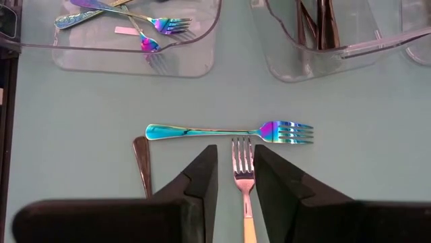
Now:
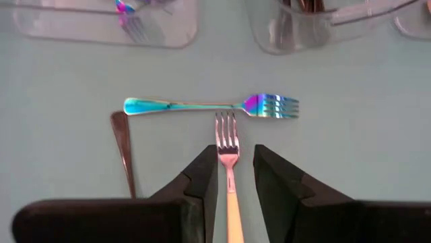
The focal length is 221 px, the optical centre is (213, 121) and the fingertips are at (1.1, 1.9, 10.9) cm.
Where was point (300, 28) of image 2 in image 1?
[312, 62]
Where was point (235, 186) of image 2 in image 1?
[251, 212]
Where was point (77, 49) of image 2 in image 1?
[106, 82]
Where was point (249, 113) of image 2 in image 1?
[265, 139]
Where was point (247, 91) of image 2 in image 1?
[262, 118]
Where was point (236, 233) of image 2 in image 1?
out of view
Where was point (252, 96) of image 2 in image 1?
[267, 122]
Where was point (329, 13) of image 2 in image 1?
[340, 49]
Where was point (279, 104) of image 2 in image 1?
[294, 130]
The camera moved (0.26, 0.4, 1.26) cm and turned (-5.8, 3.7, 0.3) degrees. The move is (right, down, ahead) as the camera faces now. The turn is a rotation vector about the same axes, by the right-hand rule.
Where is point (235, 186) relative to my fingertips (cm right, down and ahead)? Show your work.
In image 1: (251, 212)
Lens distortion: small
Without the rotation = (251, 212) rotated by (5.8, -3.7, -0.3) degrees = (236, 186)
Shift in x = 236 - 235 = 1 px, too small to triangulate
Depth by eye: about 25.0 cm
Right of the camera: about 2.4 cm
Down from the camera: about 7.5 cm
From the fingertips = (right, down, depth) - fingertips = (2.4, 7.5, 25.0) - (1.1, 1.9, 10.9) = (1.3, 5.6, 14.1) cm
Between the fingers? no
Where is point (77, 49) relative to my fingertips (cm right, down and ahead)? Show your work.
In image 1: (106, 82)
Lens distortion: small
Without the rotation = (106, 82) rotated by (5.8, -3.7, -0.3) degrees = (85, 57)
Shift in x = 85 - 77 = 8 px, too small to triangulate
Depth by eye: about 26.8 cm
Right of the camera: about -16.7 cm
Down from the camera: about -8.8 cm
From the fingertips = (right, down, depth) - fingertips = (-16.7, -8.8, 26.8) - (1.1, 1.9, 10.9) = (-17.8, -10.7, 15.9) cm
Between the fingers? no
